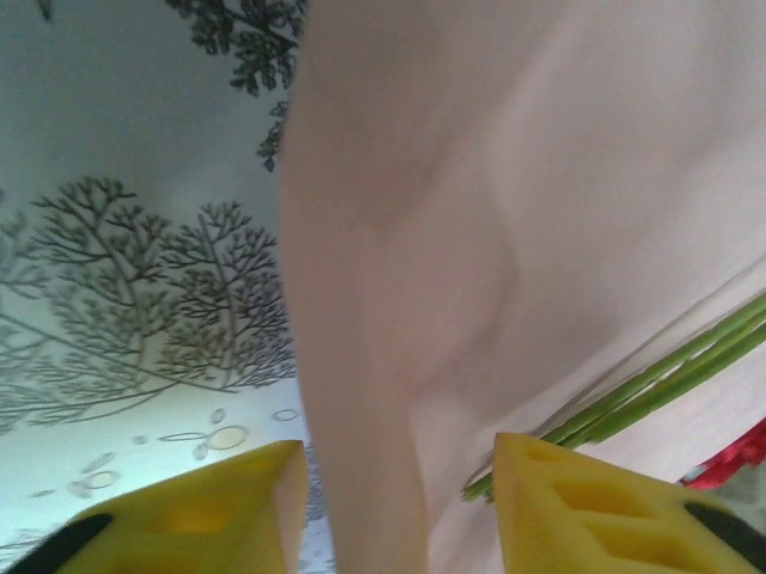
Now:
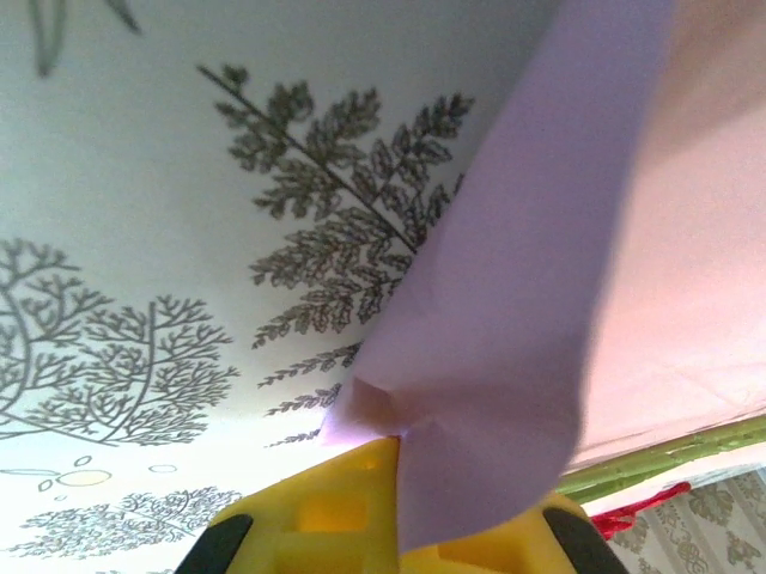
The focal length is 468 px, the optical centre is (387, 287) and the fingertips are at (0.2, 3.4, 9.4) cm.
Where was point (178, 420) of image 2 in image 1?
[274, 349]
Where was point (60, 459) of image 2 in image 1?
[199, 417]
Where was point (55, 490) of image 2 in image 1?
[211, 457]
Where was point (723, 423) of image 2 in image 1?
out of view
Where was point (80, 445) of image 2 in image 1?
[209, 396]
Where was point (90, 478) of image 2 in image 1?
[232, 438]
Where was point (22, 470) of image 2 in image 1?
[175, 436]
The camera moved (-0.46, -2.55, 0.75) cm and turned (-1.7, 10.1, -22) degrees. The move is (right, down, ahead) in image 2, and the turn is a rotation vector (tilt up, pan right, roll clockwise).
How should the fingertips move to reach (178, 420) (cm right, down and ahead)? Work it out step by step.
In image 1: (274, 349)
Lens distortion: small
Without the rotation = (274, 349) rotated by (1.7, -10.1, 22) degrees = (170, 273)
Shift in y = 273 - 420 = -147 px
Pixels from centre = 273 - 287 = -14 px
Depth = (focal length * move down - pixels from centre * move ahead) / shift = (468 * (-2.55) - (-14) * 0.75) / (-147) = (-1193.4 - (-10.5)) / (-147) = -1182.9 / (-147) = 8.0 cm
Right of the camera = (x - centre x) * depth / focal length = (178 - 387) * 8.0 / 468 = -3.6 cm
Down from the camera = (y - centre y) * depth / focal length = (420 - 287) * 8.0 / 468 = 2.3 cm
Offset = (right, down, depth) - fingertips = (-3.6, 2.3, 8.0) - (0.2, 3.4, 9.4) = (-3.8, -1.1, -1.4) cm
Would the fingertips close on that exact spot? maybe
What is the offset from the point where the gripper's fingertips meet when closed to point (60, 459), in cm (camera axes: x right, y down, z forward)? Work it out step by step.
In image 1: (199, 417)
Lens distortion: small
Without the rotation = (199, 417) rotated by (1.7, -10.1, 22) degrees = (61, 311)
Shift in y = 311 - 459 = -148 px
Pixels from centre = 311 - 287 = 24 px
Depth = (focal length * move down - pixels from centre * move ahead) / shift = (468 * (-2.55) - 24 * 0.75) / (-148) = (-1193.4 - 18) / (-148) = -1211.4 / (-148) = 8.2 cm
Right of the camera = (x - centre x) * depth / focal length = (60 - 387) * 8.2 / 468 = -5.7 cm
Down from the camera = (y - centre y) * depth / focal length = (459 - 287) * 8.2 / 468 = 3.0 cm
Offset = (right, down, depth) - fingertips = (-5.7, 3.0, 8.2) - (0.2, 3.4, 9.4) = (-5.9, -0.4, -1.2) cm
Would the fingertips close on that exact spot? no
